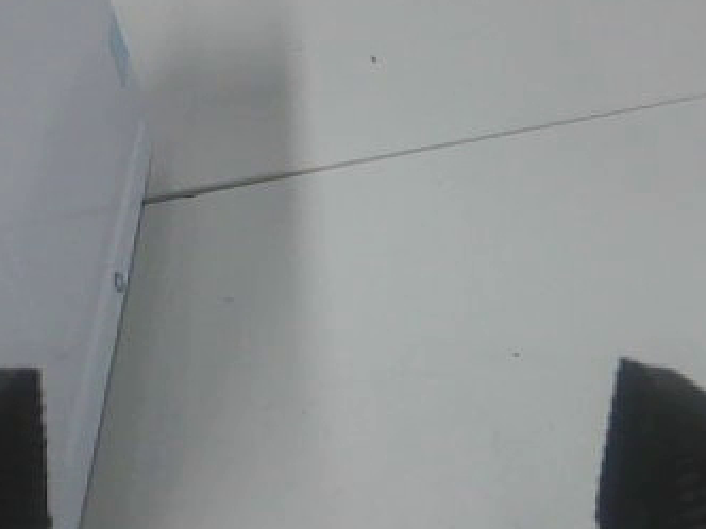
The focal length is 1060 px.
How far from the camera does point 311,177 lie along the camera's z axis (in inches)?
21.17

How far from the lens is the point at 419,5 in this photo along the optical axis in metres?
0.673

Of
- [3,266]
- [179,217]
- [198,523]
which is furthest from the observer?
[179,217]

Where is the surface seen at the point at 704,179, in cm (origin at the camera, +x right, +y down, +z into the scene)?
(15.8, -3.9, 48.3)

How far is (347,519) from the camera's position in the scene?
0.367 meters

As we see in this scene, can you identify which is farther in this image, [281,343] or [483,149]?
[483,149]

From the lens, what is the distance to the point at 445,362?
41.8cm

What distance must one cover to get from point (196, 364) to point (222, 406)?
0.097ft

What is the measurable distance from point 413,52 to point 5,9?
30.8cm

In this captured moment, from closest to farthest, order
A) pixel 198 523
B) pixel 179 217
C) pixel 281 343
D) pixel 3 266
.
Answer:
1. pixel 3 266
2. pixel 198 523
3. pixel 281 343
4. pixel 179 217

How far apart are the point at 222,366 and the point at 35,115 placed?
12.8 cm

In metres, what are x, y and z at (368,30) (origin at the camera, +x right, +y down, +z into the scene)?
(0.010, -0.147, 0.658)

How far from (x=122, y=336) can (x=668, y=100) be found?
0.966 ft

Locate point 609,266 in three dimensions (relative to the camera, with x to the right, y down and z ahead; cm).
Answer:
(10.6, 0.0, 44.7)

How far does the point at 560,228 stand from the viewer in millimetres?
472

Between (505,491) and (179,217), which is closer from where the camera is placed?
(505,491)

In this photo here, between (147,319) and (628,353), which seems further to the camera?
(147,319)

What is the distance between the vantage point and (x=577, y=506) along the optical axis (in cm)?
35.6

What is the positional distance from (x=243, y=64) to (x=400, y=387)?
305 mm

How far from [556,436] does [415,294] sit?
9.7 centimetres

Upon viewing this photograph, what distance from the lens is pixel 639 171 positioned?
49.7 cm

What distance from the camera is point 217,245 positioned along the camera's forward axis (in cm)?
50.6

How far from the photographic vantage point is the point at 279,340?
1.460 ft
